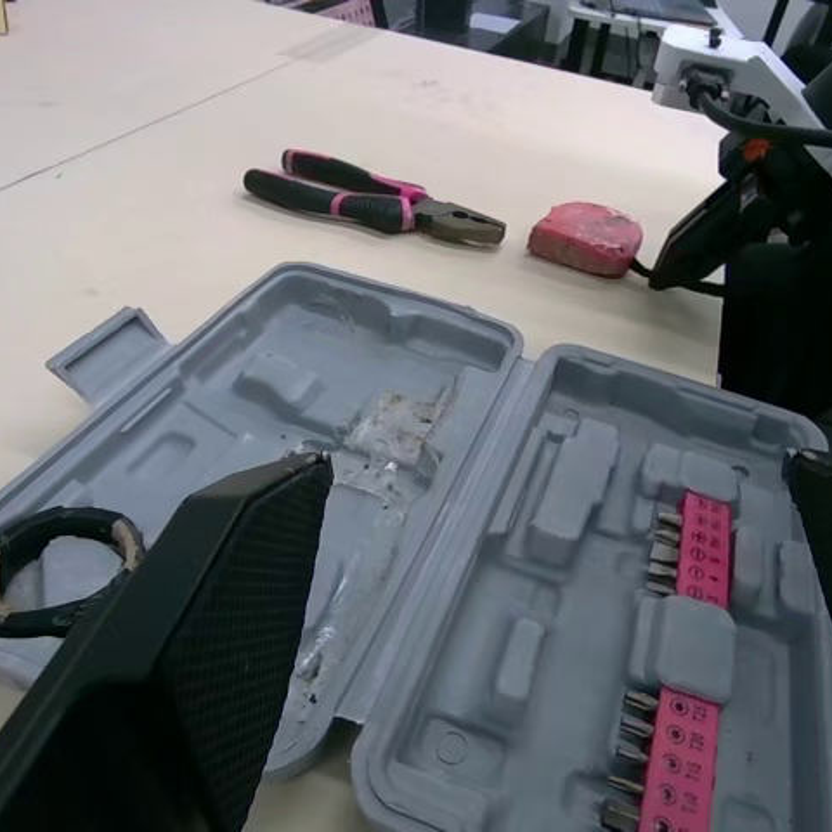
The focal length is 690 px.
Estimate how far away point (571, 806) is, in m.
0.169
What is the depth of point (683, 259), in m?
0.370
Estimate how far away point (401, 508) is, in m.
0.238
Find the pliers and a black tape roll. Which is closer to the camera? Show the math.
Pliers: at (392, 207), depth: about 39.9 cm
Black tape roll: at (26, 538), depth: about 20.2 cm
Depths: 20.2 < 39.9
Answer: black tape roll
